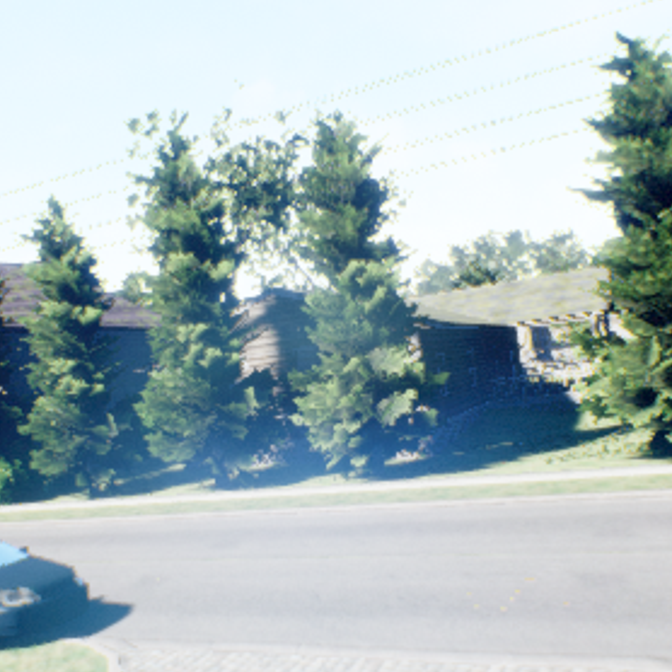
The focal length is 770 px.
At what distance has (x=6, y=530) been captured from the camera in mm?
22505

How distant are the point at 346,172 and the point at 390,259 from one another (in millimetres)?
2838

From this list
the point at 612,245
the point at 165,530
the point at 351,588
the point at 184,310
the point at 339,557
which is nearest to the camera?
the point at 351,588

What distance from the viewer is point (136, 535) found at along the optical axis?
19.0 m

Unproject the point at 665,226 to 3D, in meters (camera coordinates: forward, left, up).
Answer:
(19.46, -7.99, 2.58)

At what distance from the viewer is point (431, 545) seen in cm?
1433

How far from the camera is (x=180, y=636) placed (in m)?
10.7

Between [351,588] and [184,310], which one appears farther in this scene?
[184,310]

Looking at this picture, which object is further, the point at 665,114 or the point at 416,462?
the point at 416,462

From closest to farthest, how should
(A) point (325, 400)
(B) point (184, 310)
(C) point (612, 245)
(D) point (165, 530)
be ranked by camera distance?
(D) point (165, 530)
(C) point (612, 245)
(A) point (325, 400)
(B) point (184, 310)

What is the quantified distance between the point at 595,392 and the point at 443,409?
876 centimetres

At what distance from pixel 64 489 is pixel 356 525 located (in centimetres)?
1802

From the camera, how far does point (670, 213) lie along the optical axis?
2038cm

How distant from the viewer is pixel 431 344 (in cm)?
2842

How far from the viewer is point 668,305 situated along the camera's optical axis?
65.2 ft

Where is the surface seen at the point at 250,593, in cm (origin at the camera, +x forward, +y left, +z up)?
(1248, 144, -431)

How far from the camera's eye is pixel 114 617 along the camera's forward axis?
1200 cm

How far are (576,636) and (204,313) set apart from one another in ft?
60.8

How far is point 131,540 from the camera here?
1847 cm

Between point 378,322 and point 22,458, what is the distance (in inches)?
596

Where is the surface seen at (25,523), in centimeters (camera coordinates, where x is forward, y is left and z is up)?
(2291, 953, -579)

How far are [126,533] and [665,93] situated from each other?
57.1ft

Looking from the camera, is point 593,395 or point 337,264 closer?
point 593,395
